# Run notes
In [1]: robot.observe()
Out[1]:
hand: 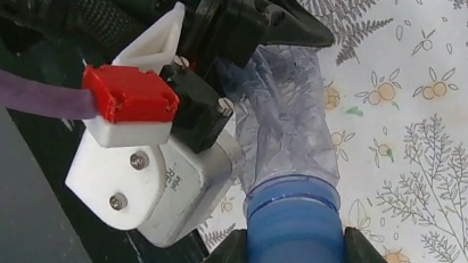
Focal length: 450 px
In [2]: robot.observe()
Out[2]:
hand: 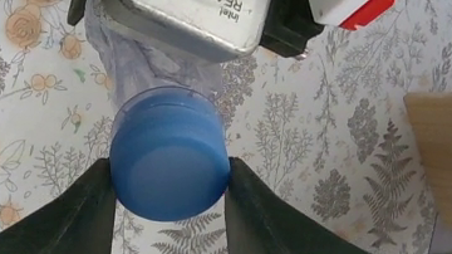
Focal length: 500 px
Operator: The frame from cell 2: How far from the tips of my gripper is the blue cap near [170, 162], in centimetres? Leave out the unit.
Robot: 2.2
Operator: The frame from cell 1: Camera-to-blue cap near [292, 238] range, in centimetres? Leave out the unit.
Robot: 13.2
